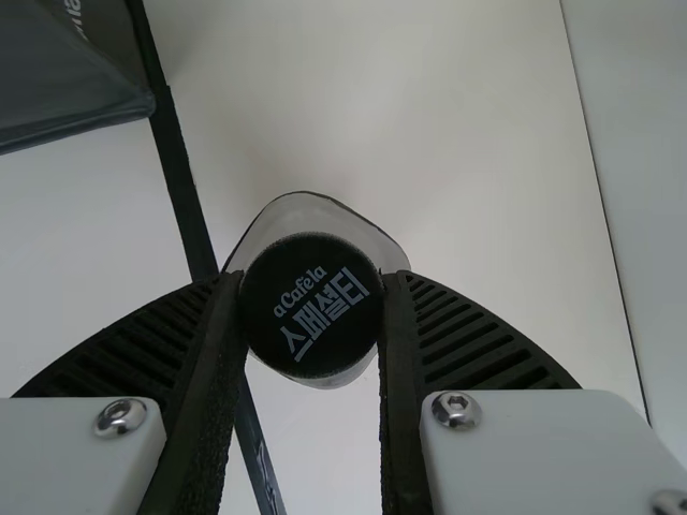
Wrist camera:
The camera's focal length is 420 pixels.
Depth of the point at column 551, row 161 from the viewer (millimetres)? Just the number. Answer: 324
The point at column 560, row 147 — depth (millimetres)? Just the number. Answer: 324
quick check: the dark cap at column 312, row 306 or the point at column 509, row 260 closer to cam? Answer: dark cap at column 312, row 306
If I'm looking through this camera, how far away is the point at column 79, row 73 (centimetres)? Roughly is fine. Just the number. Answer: 22
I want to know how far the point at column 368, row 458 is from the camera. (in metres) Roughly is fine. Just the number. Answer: 0.31
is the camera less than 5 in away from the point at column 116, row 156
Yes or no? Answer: No
